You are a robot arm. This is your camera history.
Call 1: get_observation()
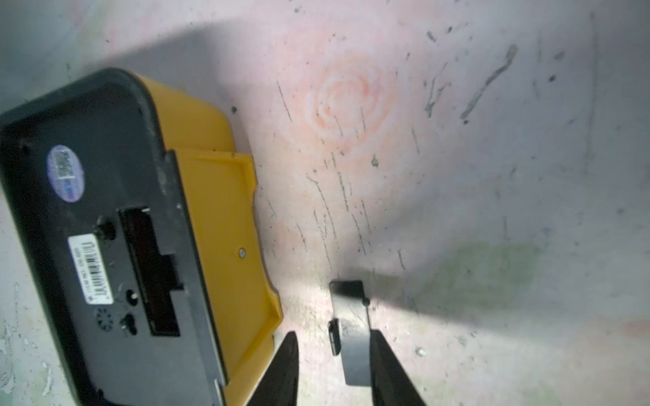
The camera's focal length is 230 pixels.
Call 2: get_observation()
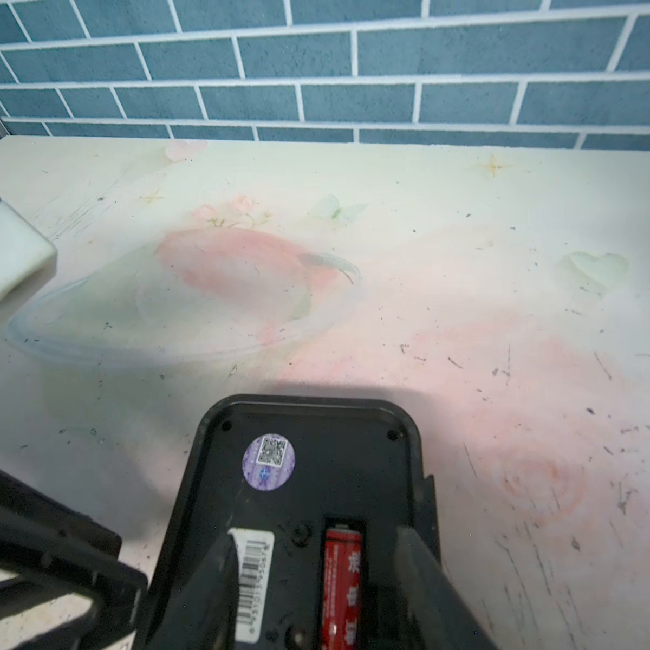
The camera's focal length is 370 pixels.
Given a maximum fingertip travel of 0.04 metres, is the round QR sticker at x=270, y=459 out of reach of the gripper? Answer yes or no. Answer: Yes
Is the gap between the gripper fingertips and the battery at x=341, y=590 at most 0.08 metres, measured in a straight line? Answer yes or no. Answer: Yes
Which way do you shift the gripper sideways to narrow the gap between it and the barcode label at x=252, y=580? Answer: Left
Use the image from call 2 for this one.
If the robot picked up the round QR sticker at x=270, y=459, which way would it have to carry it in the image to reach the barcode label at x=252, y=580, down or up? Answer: Down
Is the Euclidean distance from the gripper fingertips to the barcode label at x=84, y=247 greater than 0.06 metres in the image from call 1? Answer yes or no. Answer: Yes
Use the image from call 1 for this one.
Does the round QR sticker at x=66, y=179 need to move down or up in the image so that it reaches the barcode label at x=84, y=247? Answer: Down
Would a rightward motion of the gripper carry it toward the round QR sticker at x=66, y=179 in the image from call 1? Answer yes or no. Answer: No
